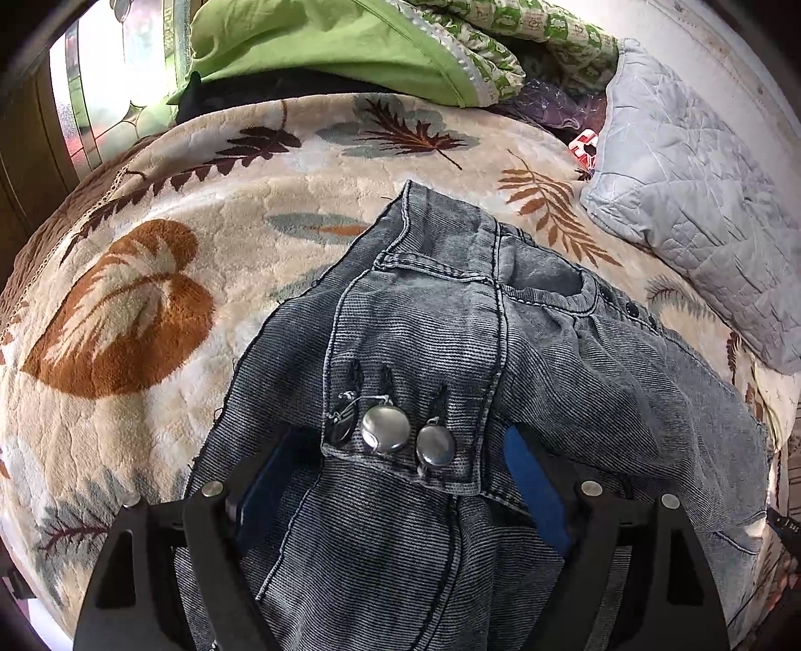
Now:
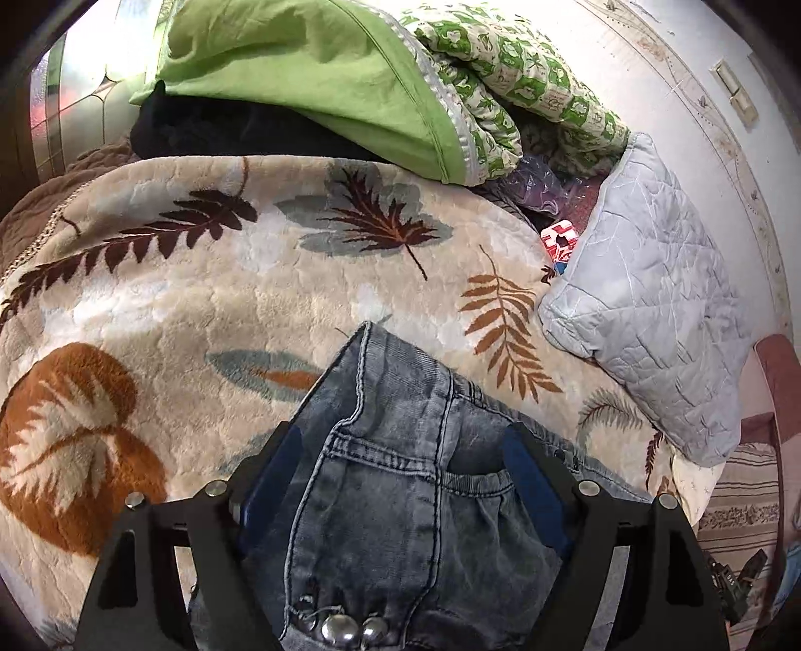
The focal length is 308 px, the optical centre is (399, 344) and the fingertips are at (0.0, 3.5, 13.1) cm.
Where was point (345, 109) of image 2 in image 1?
[354, 56]
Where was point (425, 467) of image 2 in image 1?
[480, 274]
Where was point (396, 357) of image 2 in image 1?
[439, 203]
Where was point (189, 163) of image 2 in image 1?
[236, 110]
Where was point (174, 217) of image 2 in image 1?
[229, 153]
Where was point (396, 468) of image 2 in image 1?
[450, 276]
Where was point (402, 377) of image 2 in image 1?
[446, 215]
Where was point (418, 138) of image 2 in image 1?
[422, 65]
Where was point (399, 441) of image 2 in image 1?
[452, 263]
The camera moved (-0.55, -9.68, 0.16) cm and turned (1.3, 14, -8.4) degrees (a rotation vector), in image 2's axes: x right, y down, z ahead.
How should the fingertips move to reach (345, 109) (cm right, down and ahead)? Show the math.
Match in image 1: (354, 56)
Lens distortion: too large to triangulate
Estimated depth ≈ 20.0 cm
Right of the camera ≈ -4.5 cm
Down from the camera ≈ -19.7 cm
Offset = (right, down, depth) - fingertips = (-4.5, -19.7, 20.0) - (0.0, 3.5, 13.1) = (-4.5, -23.2, 6.9) cm
Between the fingers? no
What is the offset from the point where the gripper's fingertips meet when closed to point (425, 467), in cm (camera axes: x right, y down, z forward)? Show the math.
Match in image 1: (480, 274)
Lens distortion: small
Without the rotation = (480, 274) rotated by (-1.3, -14, 8.4) degrees = (411, 290)
Shift in y = 290 - 467 = -177 px
Pixels from centre = 290 - 344 = -54 px
Depth = (focal length * move down - pixels from centre * move ahead) / shift = (308 * (-9.68) - (-54) * 0.16) / (-177) = (-2981.44 - (-8.64)) / (-177) = -2972.8 / (-177) = 16.8 cm
Right of the camera ≈ 1.5 cm
Down from the camera ≈ 7.1 cm
Offset = (right, down, depth) - fingertips = (1.5, 7.1, 16.8) - (0.0, 3.5, 13.1) = (1.5, 3.6, 3.7) cm
Between the fingers? no
